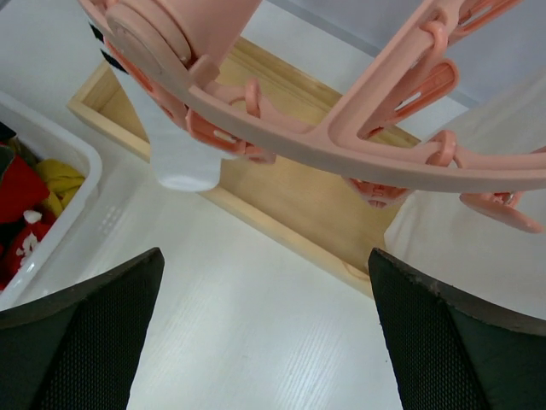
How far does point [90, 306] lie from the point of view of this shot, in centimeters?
8.8 cm
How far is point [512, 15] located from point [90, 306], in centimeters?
59.6 cm
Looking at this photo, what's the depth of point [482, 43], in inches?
19.8 in
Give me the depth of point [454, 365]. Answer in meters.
0.081 m
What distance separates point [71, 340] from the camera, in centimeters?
8.0 cm
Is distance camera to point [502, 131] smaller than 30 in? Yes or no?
yes
